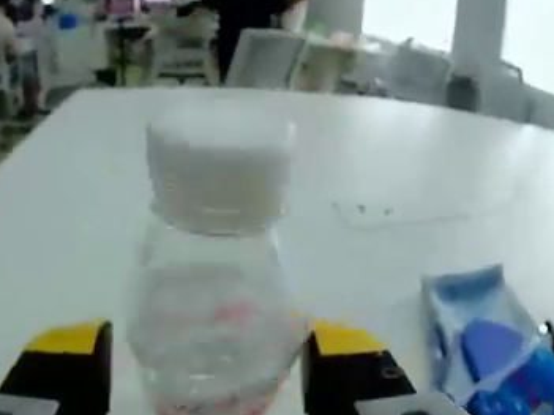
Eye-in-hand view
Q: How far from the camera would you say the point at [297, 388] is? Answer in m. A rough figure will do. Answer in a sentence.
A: The camera sees the point at [297, 388] at a depth of 0.2 m.
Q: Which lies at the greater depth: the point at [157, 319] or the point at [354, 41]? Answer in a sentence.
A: Of the point at [157, 319] and the point at [354, 41], the one farther from the camera is the point at [354, 41].
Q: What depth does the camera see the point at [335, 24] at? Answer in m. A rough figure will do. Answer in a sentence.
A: The z-distance from the camera to the point at [335, 24] is 4.6 m.
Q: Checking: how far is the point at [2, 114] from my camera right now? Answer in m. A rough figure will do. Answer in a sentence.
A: The range from the camera to the point at [2, 114] is 1.8 m.
